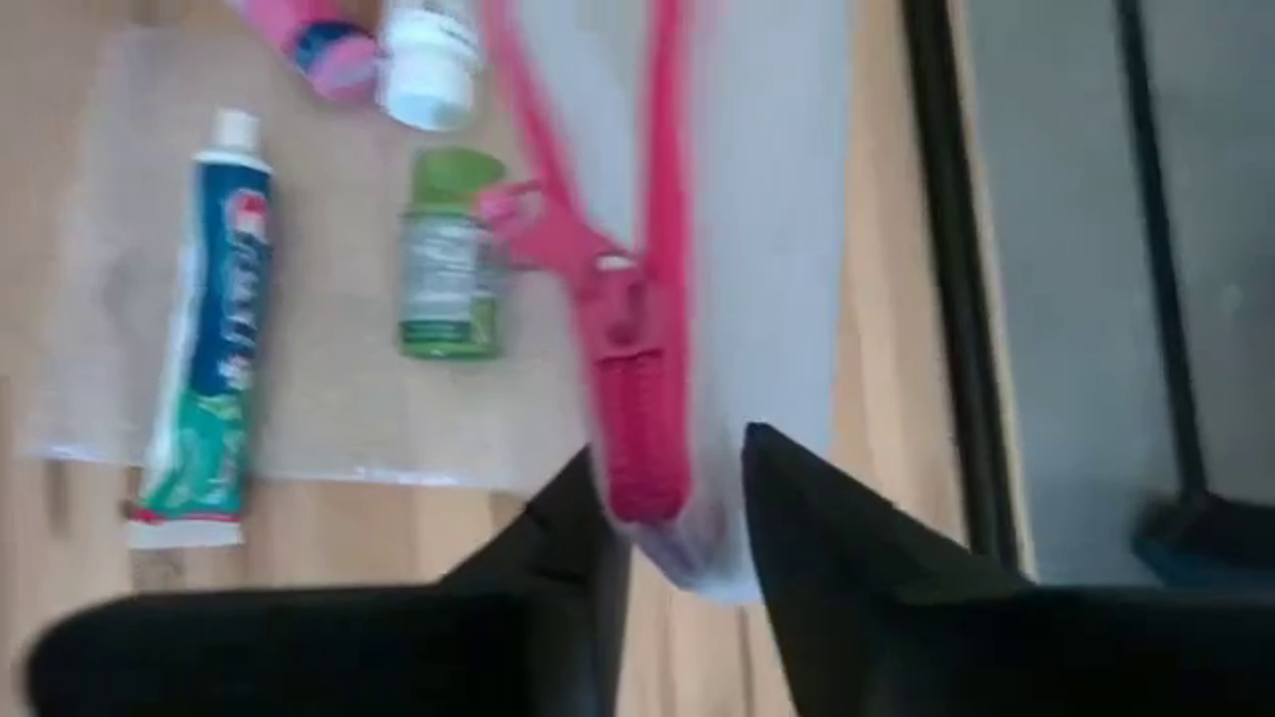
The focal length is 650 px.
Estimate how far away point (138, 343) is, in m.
0.311
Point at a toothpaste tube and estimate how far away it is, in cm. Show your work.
Location: (184, 514)
Endpoints: (183, 546), (227, 111)
Span in pixels = sqrt((227 - 183)**2 + (546 - 111)**2) = 437 px
Physical span ~ 20.5 cm
Depth = focal length * physical span / span in pixels = 650 * 20.5 / 437 = 30.5 cm
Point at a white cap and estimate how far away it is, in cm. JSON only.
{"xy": [236, 138], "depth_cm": 30.3}
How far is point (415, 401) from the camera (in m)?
0.332
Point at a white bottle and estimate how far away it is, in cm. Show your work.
Location: (431, 42)
Endpoints: (384, 63), (480, 66)
Span in pixels = sqrt((480 - 384)**2 + (66 - 63)**2) = 96 px
Physical span ~ 4.4 cm
Depth = focal length * physical span / span in pixels = 650 * 4.4 / 96 = 29.8 cm
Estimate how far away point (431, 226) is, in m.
0.294
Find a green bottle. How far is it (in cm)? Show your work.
Location: (453, 267)
Endpoints: (450, 358), (455, 149)
Span in pixels = sqrt((455 - 450)**2 + (358 - 149)**2) = 209 px
Physical span ~ 9.8 cm
Depth = focal length * physical span / span in pixels = 650 * 9.8 / 209 = 30.5 cm
